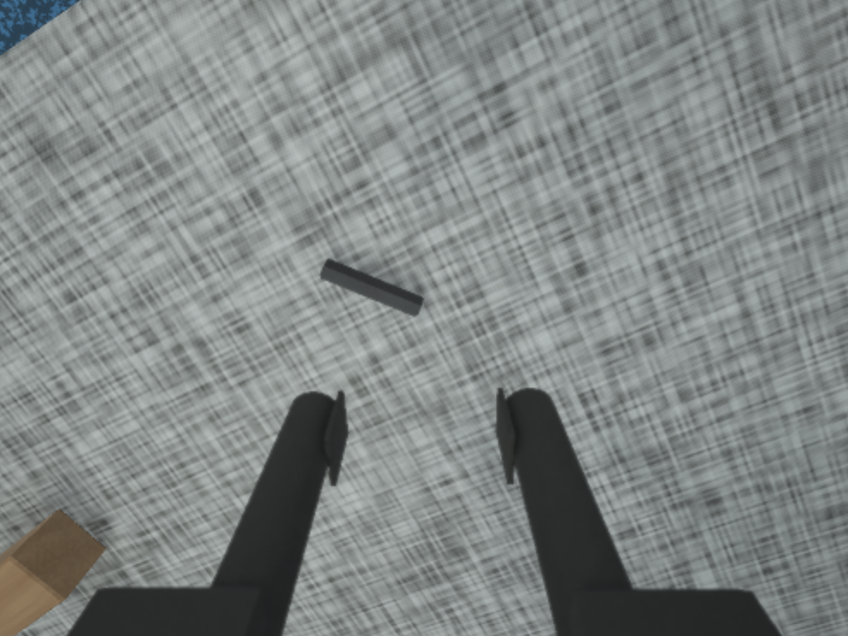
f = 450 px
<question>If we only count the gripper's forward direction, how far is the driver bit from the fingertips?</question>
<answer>0.057 m</answer>
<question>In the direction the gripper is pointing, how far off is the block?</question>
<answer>0.033 m</answer>
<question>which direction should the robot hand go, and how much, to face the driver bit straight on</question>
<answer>0.018 m left; 0.009 m up</answer>
